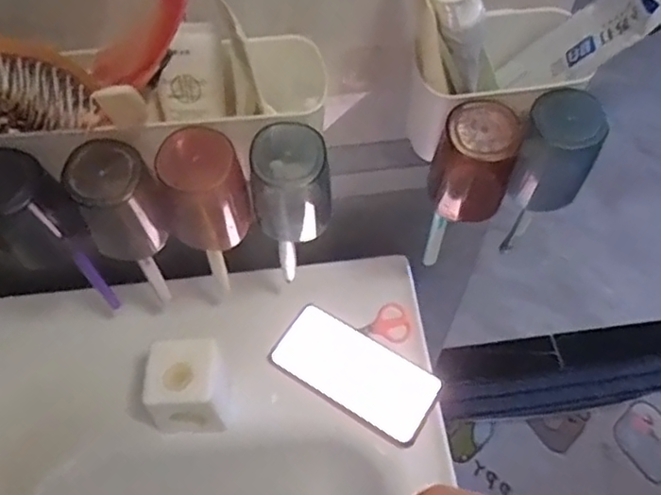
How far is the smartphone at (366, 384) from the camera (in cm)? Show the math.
Edge pixels: (284, 332), (427, 417)
Actual size across the line of sight ≈ 16.6 cm
Apparent size = √((427 - 284)² + (417 - 332)²) = 166 px
Focal length ≈ 620 px
Depth = focal length · actual size / apparent size = 620 · 16.6 / 166 = 62.0 cm
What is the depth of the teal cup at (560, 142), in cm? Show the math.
Edge pixels: (575, 88), (549, 211)
Actual size across the line of sight ≈ 9.6 cm
Apparent size = √((575 - 549)² + (211 - 88)²) = 126 px
Depth = focal length · actual size / apparent size = 620 · 9.6 / 126 = 47.2 cm
